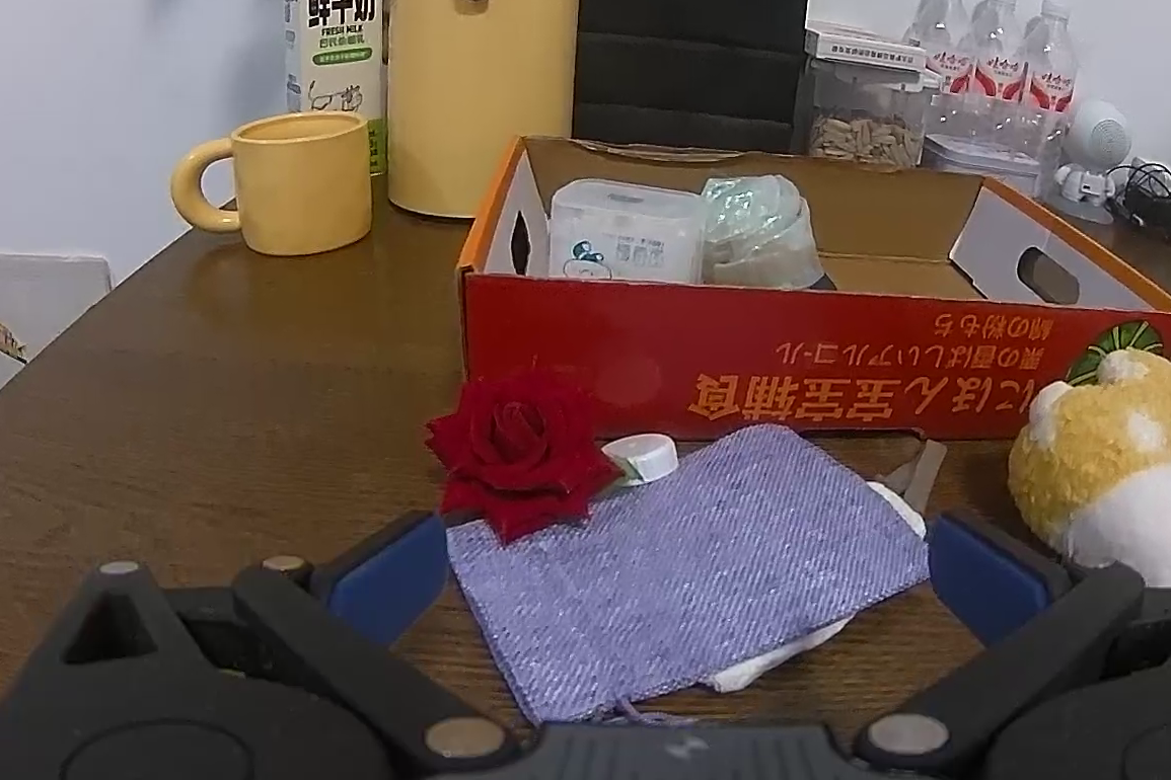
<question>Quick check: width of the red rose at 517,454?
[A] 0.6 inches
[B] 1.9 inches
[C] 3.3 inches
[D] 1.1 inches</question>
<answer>[B]</answer>
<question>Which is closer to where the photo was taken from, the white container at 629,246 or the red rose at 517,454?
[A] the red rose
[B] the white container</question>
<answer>[A]</answer>
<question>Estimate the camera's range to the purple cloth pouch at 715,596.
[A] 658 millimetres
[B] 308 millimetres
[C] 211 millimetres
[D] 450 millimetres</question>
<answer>[C]</answer>
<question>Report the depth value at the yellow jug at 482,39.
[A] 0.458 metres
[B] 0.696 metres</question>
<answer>[A]</answer>
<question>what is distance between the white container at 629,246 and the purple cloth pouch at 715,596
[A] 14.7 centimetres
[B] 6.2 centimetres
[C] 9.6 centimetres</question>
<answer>[A]</answer>
